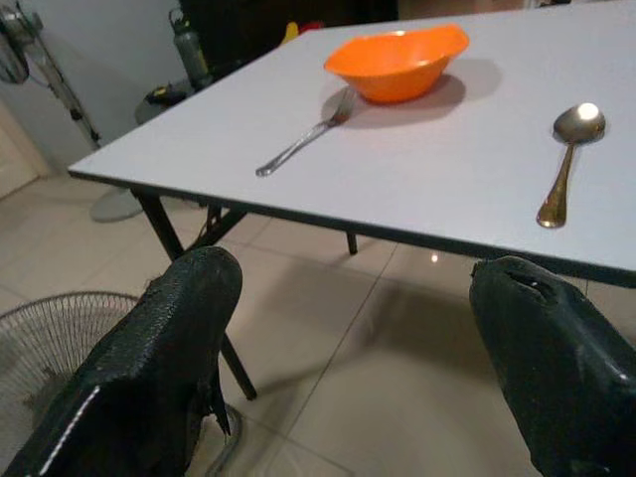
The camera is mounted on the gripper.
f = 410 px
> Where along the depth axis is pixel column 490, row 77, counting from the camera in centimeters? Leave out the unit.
49.6
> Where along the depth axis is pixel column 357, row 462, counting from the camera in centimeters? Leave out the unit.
80.8
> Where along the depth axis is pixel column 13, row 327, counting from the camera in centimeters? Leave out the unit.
61.9
